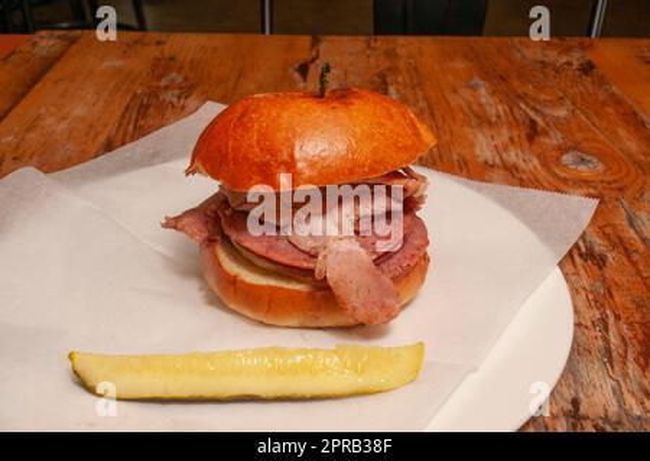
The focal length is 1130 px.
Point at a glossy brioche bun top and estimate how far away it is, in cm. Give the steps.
Location: (308, 140)
Edges: (195, 149), (429, 132)
Size in the image = sqrt((429 - 195)^2 + (149 - 132)^2) = 235 px
Real size ≈ 10.3 cm
Distance = focal length * real size / size in the image = 1130 * 10.3 / 235 = 49.5 cm
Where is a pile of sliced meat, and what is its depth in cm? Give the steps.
Location: (325, 252)
Edges: (163, 223), (418, 260)
Size in the image = sqrt((418 - 163)^2 + (260 - 223)^2) = 258 px
Real size ≈ 11.3 cm
Distance = focal length * real size / size in the image = 1130 * 11.3 / 258 = 49.5 cm
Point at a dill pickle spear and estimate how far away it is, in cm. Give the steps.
Location: (252, 372)
Edges: (78, 375), (419, 369)
Size in the image = sqrt((419 - 78)^2 + (375 - 369)^2) = 341 px
Real size ≈ 13.6 cm
Distance = focal length * real size / size in the image = 1130 * 13.6 / 341 = 45.1 cm
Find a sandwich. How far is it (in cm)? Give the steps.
Location: (312, 207)
Edges: (275, 322), (350, 88)
Size in the image = sqrt((350 - 275)^2 + (322 - 88)^2) = 246 px
Real size ≈ 10.9 cm
Distance = focal length * real size / size in the image = 1130 * 10.9 / 246 = 50.1 cm
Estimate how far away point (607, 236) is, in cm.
60.3
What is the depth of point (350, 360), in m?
0.459
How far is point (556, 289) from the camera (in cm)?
51.6
